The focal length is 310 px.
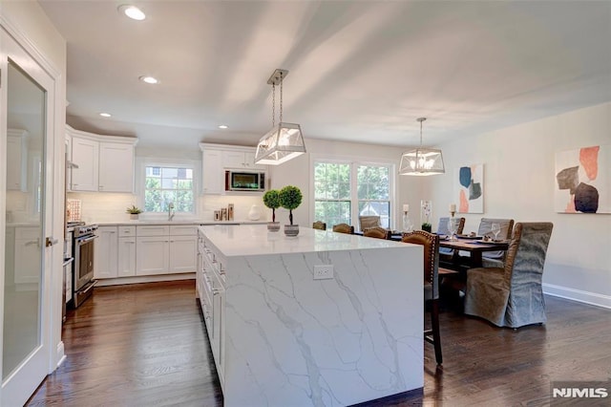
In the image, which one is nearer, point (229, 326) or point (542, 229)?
point (229, 326)

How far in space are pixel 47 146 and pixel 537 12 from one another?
3.49 meters

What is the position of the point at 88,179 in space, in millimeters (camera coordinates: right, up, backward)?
(-3297, 370, -4719)

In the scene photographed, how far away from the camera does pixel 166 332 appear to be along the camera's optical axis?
2910mm

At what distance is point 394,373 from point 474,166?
185 inches

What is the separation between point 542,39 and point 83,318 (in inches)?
195

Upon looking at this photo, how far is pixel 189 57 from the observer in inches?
109

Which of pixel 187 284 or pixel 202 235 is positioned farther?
pixel 187 284

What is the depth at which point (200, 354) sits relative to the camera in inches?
97.0

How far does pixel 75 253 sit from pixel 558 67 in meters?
5.41

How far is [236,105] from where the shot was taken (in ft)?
13.2

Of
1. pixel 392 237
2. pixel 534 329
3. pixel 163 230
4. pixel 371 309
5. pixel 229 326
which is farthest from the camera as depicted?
pixel 163 230

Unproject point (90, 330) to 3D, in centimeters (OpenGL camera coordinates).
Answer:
(-206, -121, -297)

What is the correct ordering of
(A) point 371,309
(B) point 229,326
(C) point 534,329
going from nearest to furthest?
(B) point 229,326
(A) point 371,309
(C) point 534,329

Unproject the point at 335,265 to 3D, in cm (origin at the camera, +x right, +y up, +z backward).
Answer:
(18, -36, -182)

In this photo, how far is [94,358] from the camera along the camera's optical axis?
7.91 ft

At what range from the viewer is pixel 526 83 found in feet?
10.7

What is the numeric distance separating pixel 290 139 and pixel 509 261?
2.50 metres

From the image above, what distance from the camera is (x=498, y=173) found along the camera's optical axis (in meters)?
5.14

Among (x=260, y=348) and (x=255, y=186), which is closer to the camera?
(x=260, y=348)

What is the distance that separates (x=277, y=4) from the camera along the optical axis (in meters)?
2.03

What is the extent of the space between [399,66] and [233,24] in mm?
1542

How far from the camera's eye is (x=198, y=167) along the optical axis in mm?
5750
